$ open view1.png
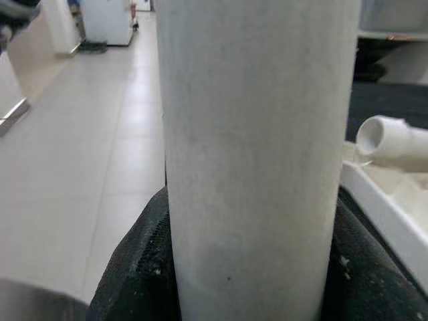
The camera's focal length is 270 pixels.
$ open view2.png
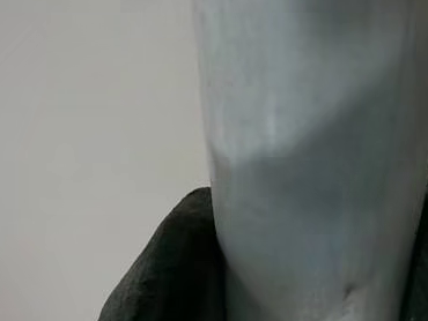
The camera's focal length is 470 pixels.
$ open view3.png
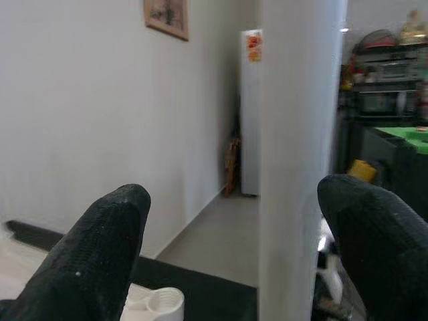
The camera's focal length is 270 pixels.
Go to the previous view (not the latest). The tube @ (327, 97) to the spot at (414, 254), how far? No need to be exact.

35mm or so.

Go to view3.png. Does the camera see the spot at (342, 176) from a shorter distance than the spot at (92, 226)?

nope

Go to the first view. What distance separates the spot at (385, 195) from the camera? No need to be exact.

281mm, roughly.

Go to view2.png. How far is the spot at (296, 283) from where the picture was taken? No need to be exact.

I'd estimate 70mm.

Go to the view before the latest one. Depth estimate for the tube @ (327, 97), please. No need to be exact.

Its depth is about 57mm.

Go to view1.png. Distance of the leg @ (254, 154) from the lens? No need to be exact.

Looks like 52mm.

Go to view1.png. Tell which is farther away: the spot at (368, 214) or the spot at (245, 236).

The spot at (368, 214), I'd say.

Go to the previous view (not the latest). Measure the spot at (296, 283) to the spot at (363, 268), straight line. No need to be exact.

Looks like 10mm.

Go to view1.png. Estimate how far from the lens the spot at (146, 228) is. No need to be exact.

The camera is 65mm from the spot at (146, 228).

